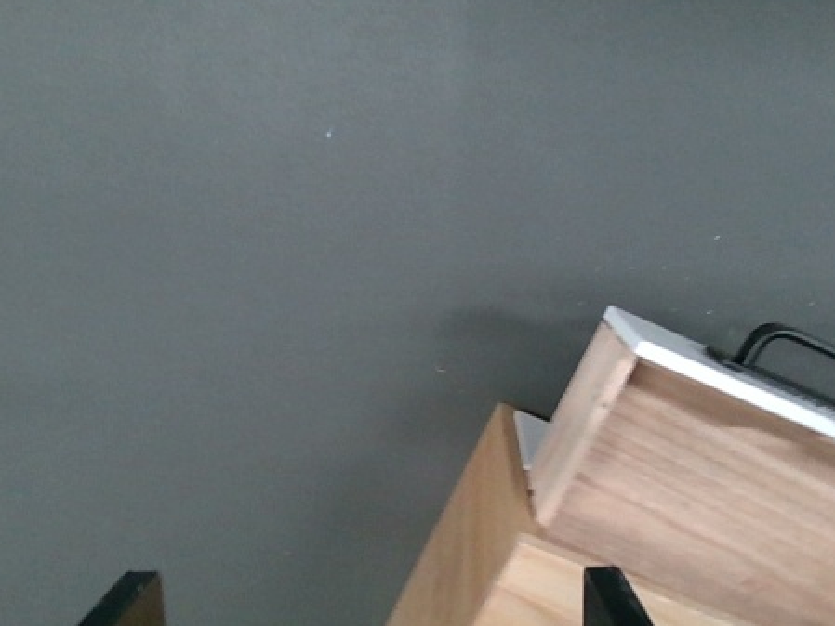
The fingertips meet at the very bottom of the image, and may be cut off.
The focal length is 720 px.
How far does the open drawer @ (770, 504) sit to either side of the jaws? Tell me briefly. 24.3 cm right, approximately.
How far should I advance the hand so its fingertips are level with the open drawer @ (770, 504)? Tell me briefly. Approx. 31.1 cm.
